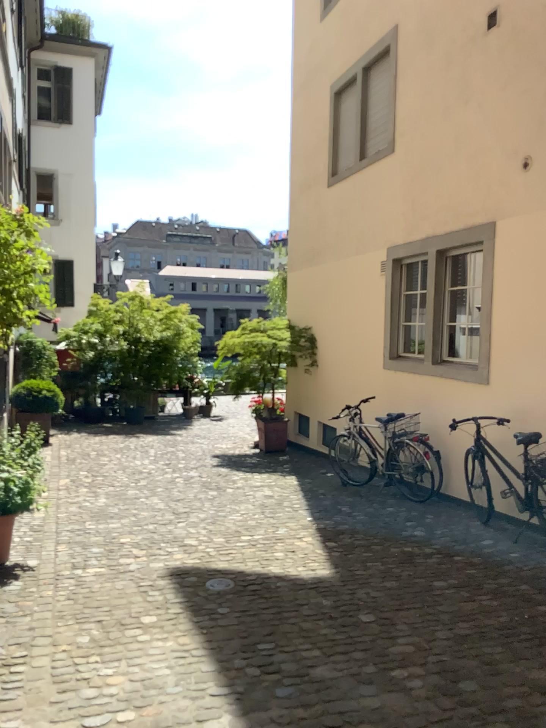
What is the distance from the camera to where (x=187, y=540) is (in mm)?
4832

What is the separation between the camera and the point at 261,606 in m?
3.55

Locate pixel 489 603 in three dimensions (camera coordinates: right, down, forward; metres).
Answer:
(1.31, 1.46, 3.67)

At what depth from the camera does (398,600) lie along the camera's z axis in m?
3.70

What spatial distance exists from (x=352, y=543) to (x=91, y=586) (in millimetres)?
2058

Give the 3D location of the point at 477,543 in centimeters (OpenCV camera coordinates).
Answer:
(168, 150, 498)

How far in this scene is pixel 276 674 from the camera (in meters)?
2.77

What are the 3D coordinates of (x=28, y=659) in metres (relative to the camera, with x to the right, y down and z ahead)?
(-1.17, 1.42, 2.89)

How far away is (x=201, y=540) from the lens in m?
4.83

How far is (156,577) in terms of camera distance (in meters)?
4.02

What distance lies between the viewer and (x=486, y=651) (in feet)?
9.92

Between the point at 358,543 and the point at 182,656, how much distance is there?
7.38 feet

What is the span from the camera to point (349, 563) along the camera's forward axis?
4363mm

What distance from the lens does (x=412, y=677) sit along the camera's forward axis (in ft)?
9.09
